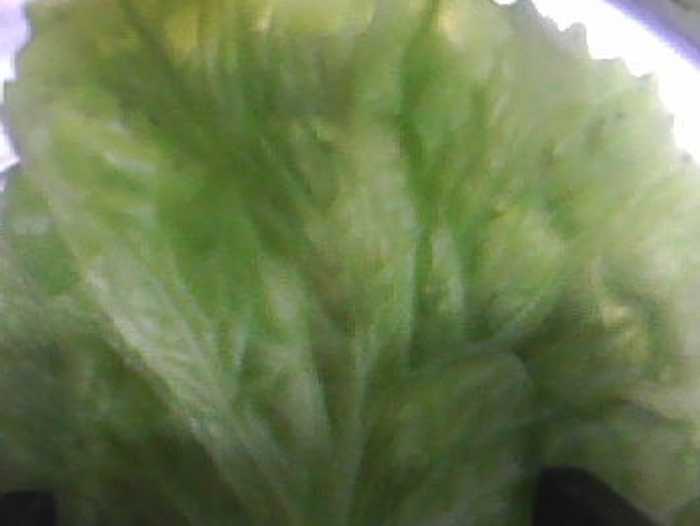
The camera sees the surface at x=680, y=177 at a depth of 11.8 cm.
The depth of the surface at x=597, y=175 is 11.6 cm.
The depth at the surface at x=331, y=425 is 11.2 cm.
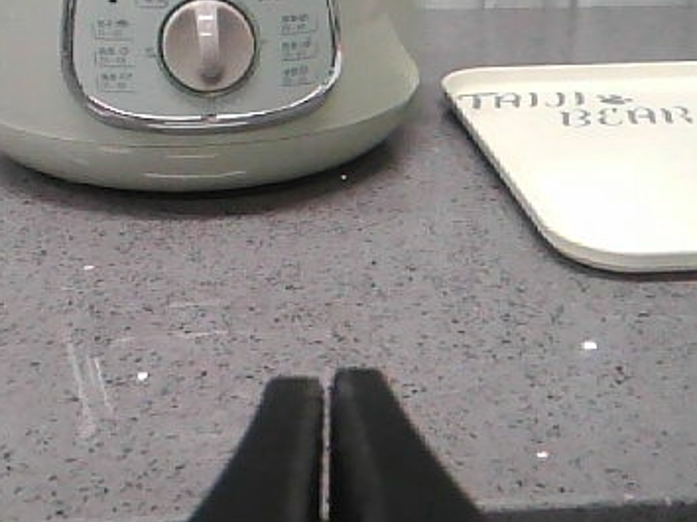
The camera sees the surface at x=396, y=28 at a depth of 47.0 cm.
The depth of the surface at x=564, y=111 is 58.5 cm.
The depth at the surface at x=418, y=440 is 9.8 cm.
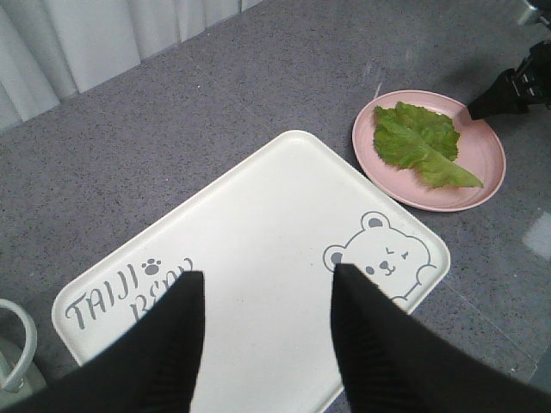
The camera sees the surface at x=393, y=141 at a depth of 56.7 cm.
The depth of the surface at x=356, y=149 is 54.9 cm.
The depth at the surface at x=225, y=98 is 62.8 cm.
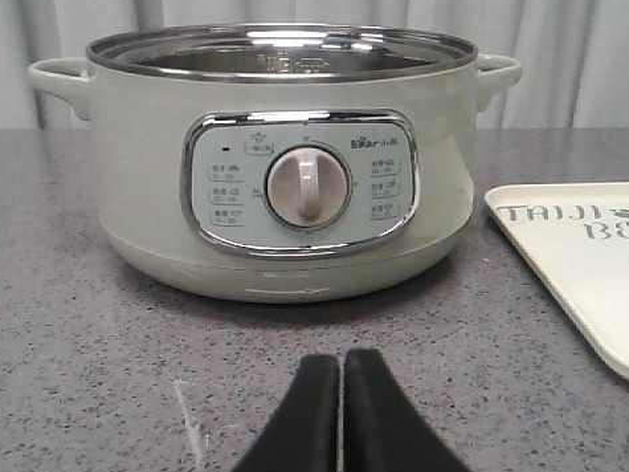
The camera sees the surface at x=420, y=210 at a depth of 35.3 cm.
The depth of the surface at x=39, y=297 is 39.6 cm.
The depth at the surface at x=554, y=196 is 53.1 cm.
